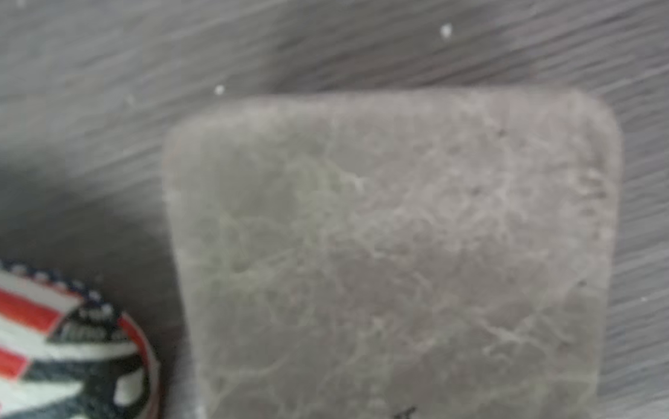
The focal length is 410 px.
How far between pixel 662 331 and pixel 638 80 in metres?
0.058

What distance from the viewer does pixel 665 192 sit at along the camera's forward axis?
79 millimetres

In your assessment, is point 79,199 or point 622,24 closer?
point 622,24

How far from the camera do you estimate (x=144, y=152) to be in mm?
94

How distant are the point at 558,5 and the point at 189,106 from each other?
0.249 ft

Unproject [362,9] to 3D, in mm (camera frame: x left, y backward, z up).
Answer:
(-6, -81, 36)

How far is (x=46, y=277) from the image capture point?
93 mm

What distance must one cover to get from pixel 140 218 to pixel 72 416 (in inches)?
1.46

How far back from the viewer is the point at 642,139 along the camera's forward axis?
0.077 metres

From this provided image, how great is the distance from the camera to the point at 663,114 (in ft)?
0.247

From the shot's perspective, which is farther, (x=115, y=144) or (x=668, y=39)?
(x=115, y=144)

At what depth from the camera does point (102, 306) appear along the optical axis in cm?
9.4

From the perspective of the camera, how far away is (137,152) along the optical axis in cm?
9.4

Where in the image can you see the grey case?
(392, 301)

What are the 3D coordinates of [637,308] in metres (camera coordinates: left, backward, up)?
(-0.074, -0.086, -0.023)

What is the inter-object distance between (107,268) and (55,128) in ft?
0.095

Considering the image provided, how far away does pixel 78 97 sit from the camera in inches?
3.65
